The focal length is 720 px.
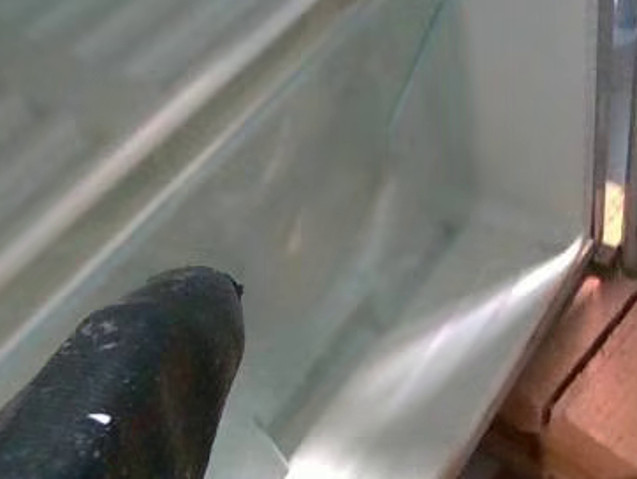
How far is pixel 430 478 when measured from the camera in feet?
1.358

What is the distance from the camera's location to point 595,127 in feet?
1.320

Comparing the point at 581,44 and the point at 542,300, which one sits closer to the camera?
the point at 581,44

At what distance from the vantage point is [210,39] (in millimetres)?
301

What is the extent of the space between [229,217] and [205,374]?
24.4cm

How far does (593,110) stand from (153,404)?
1.230 feet

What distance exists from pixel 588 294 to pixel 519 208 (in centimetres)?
8.7

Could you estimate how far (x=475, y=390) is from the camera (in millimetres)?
439

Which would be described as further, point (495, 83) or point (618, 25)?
point (495, 83)

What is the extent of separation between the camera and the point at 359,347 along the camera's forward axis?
0.468 metres

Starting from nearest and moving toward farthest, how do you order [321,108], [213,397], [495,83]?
[213,397] → [321,108] → [495,83]

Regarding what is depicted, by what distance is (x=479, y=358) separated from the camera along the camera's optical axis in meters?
0.451

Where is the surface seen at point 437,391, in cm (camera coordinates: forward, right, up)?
(44.5, 7.5, -9.7)

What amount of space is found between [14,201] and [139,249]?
47mm

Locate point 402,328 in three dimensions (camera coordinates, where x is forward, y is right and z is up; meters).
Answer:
(0.476, 0.057, -0.060)

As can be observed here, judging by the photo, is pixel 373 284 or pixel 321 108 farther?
pixel 373 284

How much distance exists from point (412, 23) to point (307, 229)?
0.399 ft

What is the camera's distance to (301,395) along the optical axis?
1.449ft

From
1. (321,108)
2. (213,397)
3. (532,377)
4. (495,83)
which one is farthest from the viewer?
(532,377)

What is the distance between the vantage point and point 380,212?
1.428 ft

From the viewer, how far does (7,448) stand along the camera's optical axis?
0.062 meters

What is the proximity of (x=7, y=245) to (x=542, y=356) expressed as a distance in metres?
0.363

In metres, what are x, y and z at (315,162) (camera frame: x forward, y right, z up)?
(0.366, -0.001, 0.039)
